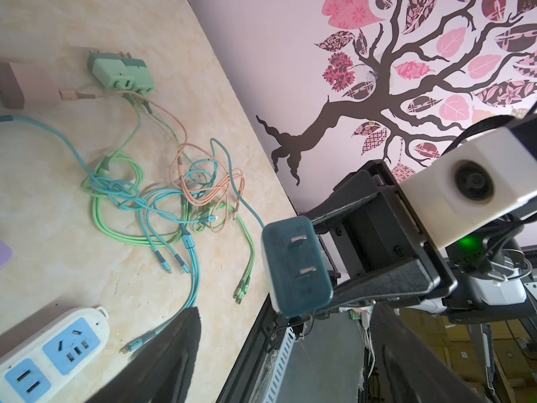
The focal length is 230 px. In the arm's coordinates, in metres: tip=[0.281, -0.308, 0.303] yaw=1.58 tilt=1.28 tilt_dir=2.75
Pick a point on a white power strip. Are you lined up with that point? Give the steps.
White power strip: pixel (31, 372)
Spot straight below the gripper: (68, 346)
Error right in the picture ≈ -0.017 m
Error up in the picture ≈ -0.018 m
Picture right, in the arm's axes = (cos(yaw), sin(yaw)) = (cos(1.58), sin(1.58)) = (-0.009, 1.000)
Picture up, in the arm's axes = (-sin(yaw), cos(yaw)) = (-1.000, -0.009)
Move = error right × picture right + error up × picture up = -0.017 × (-0.009, 1.000) + (-0.018) × (-1.000, -0.009) = (0.018, -0.017) m
Target = tip + move = (0.281, -0.308) + (0.018, -0.017) = (0.299, -0.325) m
Length of the move = √(0.018² + (-0.017)²) = 0.025 m
Lined up (within 0.02 m)? 0.025 ≥ 0.02, so no
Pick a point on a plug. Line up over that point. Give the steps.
Plug: pixel (25, 85)
Spot straight below the gripper: (68, 346)
Error right in the picture ≈ -0.142 m
Error up in the picture ≈ 0.223 m
Picture right, in the arm's axes = (cos(yaw), sin(yaw)) = (cos(1.58), sin(1.58)) = (-0.009, 1.000)
Picture up, in the arm's axes = (-sin(yaw), cos(yaw)) = (-1.000, -0.009)
Move = error right × picture right + error up × picture up = -0.142 × (-0.009, 1.000) + 0.223 × (-1.000, -0.009) = (-0.222, -0.144) m
Target = tip + move = (0.281, -0.308) + (-0.222, -0.144) = (0.059, -0.452) m
Length of the move = √((-0.222)² + (-0.144)²) = 0.265 m
Already lined up (within 0.02 m)? 0.265 ≥ 0.02, so no
